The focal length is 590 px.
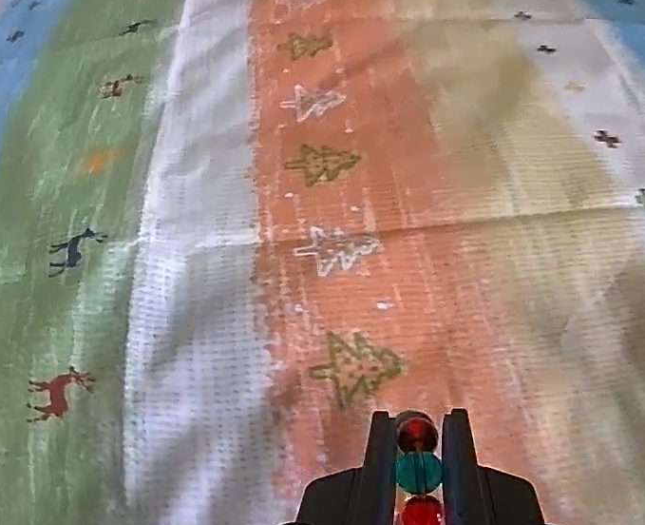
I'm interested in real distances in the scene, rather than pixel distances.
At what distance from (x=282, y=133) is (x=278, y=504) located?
0.738 ft

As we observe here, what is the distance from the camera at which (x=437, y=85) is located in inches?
15.23

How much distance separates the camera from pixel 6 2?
0.51 m

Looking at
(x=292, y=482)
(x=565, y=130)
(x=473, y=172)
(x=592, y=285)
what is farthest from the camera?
(x=565, y=130)

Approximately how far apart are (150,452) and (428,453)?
157 millimetres

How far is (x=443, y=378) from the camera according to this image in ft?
0.82

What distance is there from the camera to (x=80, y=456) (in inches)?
8.95

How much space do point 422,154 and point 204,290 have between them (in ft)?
0.50

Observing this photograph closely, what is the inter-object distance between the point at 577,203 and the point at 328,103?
0.563 feet

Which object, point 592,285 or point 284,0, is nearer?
point 592,285

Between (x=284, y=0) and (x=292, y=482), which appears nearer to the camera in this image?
(x=292, y=482)

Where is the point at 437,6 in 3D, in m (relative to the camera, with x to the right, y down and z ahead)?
(0.092, -0.222, 0.463)

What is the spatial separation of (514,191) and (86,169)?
258 mm

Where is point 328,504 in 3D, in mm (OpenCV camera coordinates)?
(0, 38, 86)

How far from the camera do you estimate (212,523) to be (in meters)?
0.21

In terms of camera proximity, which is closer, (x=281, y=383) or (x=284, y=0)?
(x=281, y=383)

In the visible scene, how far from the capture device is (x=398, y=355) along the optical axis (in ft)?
0.85

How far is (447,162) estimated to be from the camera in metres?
0.34

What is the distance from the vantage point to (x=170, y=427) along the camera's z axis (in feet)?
0.78

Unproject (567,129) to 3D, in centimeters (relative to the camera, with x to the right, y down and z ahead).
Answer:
(16.0, -9.0, 35.5)

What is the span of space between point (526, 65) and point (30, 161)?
14.14 inches

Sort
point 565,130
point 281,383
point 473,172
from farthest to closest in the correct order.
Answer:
1. point 565,130
2. point 473,172
3. point 281,383

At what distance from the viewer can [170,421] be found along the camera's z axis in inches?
9.37
